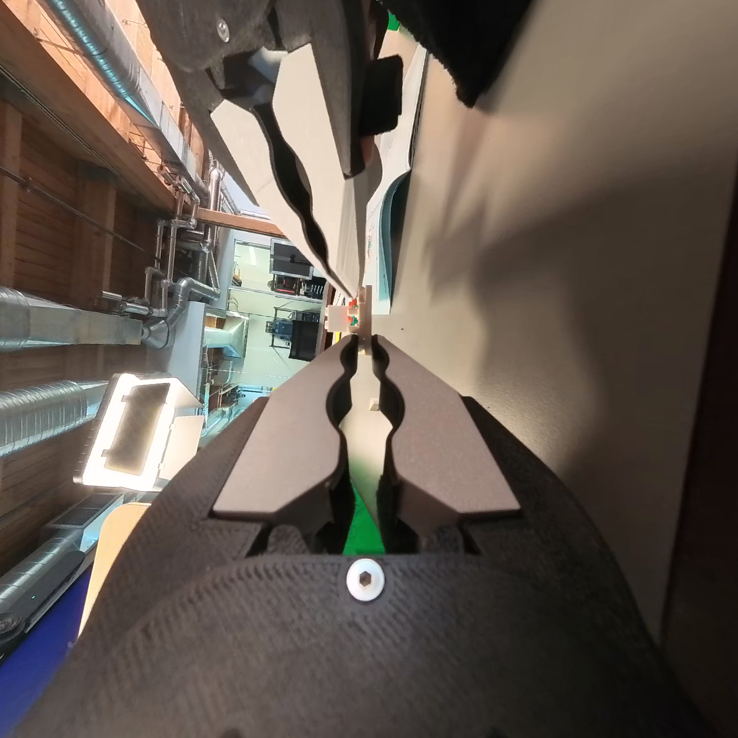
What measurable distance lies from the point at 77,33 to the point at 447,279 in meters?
3.870

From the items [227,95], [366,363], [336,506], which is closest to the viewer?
[336,506]

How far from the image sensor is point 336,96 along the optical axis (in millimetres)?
111

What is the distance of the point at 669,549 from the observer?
61 mm

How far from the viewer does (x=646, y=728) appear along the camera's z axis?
0.122 feet

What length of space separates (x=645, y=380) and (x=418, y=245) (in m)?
0.186

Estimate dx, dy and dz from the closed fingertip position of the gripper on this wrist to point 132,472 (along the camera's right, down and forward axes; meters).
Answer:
(-0.416, 0.196, 0.391)

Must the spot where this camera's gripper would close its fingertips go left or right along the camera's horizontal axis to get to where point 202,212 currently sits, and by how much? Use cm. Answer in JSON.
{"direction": "left", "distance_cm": 252.0}

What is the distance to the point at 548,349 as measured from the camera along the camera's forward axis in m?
0.096

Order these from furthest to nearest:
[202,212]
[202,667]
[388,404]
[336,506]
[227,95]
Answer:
[202,212] > [227,95] > [388,404] > [336,506] > [202,667]

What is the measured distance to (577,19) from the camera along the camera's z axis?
100 mm

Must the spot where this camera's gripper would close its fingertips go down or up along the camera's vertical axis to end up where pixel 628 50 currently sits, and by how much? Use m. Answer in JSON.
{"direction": "up", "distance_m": 0.069}

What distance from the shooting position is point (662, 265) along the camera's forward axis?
6.8cm

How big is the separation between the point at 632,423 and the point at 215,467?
97 millimetres

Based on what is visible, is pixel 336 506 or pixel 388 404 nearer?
pixel 336 506

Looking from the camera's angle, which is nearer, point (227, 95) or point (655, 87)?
point (655, 87)

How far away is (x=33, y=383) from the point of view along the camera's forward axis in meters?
3.071

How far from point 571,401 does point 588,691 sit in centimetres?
6.3

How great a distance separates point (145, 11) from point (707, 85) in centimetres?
18.3

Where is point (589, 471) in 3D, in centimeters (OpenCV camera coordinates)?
(5.6, 2.6, 7.9)

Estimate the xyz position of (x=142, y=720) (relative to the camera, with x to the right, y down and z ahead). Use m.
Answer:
(-0.027, 0.042, 0.037)

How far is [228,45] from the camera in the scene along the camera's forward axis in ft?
0.373

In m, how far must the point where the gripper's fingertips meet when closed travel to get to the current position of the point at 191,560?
0.113

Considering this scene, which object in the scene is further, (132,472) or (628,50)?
(132,472)

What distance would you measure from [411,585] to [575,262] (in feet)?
0.309

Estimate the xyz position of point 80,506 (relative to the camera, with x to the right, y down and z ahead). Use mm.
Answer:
(-2963, 1416, 3181)

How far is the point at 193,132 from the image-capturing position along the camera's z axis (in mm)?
4826
